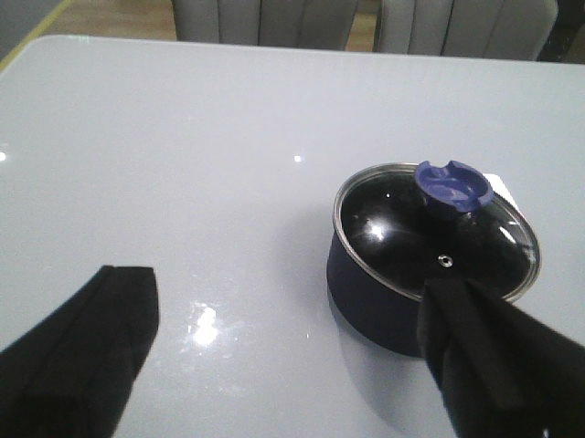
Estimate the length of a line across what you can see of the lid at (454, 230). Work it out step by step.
Physical size ~ 17.2 cm
Opposite edges: (335, 229), (532, 231)
Size in pixels = sqrt((532 - 335)**2 + (231 - 229)**2) = 197 px
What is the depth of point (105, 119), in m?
0.611
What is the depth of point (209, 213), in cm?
49.5
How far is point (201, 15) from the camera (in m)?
1.136
